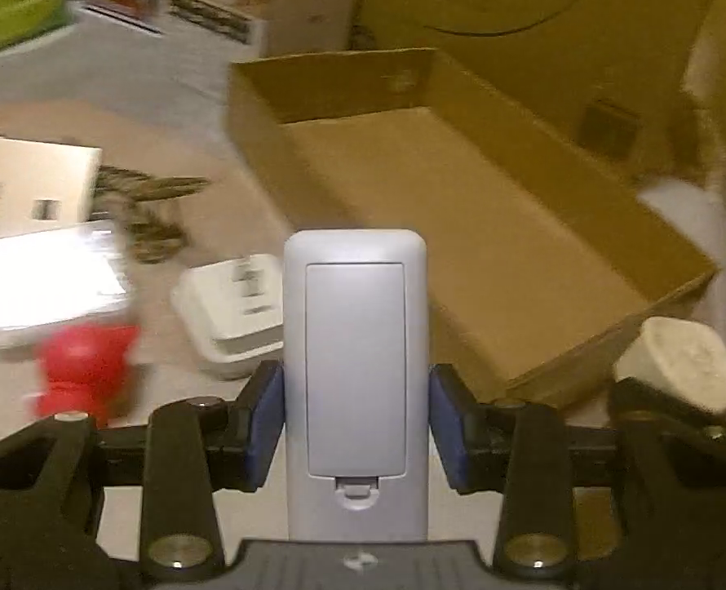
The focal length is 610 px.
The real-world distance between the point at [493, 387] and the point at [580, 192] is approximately 24.3 centimeters.
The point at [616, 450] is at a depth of 9.4 centimeters.
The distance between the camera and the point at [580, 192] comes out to 44.7 centimeters.
